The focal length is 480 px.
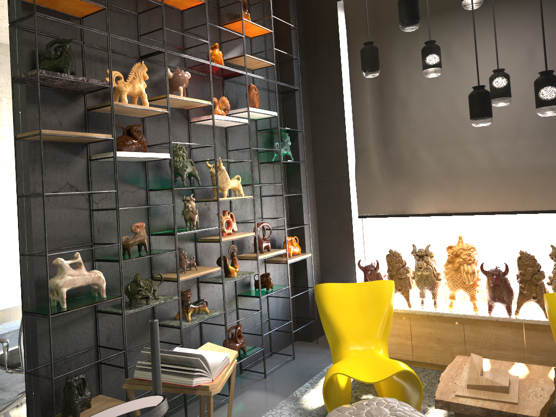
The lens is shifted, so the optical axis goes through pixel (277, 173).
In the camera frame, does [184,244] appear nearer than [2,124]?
No

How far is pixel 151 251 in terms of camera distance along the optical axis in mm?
3433

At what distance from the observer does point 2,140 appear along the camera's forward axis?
2.82 m

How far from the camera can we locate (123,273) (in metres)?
3.39

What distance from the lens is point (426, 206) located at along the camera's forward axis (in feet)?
15.7

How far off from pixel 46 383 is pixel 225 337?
1.39 meters

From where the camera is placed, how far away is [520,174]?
4338mm

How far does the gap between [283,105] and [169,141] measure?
211 cm

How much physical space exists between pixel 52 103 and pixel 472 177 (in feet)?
11.9

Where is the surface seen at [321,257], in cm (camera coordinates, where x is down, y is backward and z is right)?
(95, -544, 49)

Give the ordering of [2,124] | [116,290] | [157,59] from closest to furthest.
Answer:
1. [2,124]
2. [116,290]
3. [157,59]

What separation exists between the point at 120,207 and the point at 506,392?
279 centimetres

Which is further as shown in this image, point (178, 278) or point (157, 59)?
point (157, 59)

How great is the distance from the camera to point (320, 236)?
5.44 metres

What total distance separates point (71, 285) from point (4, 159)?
0.84 metres

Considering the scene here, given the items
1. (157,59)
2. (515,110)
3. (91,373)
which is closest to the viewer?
(91,373)

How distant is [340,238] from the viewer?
17.4 ft

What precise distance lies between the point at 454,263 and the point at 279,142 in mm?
1947

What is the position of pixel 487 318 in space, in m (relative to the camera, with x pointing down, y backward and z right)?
(1.17, -3.90, 1.70)

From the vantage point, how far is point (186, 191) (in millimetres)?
3985

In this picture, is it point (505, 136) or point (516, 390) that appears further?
point (505, 136)

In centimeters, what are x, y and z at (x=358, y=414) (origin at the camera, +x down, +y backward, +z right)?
(137, -273, 46)

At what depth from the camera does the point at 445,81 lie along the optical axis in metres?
4.70
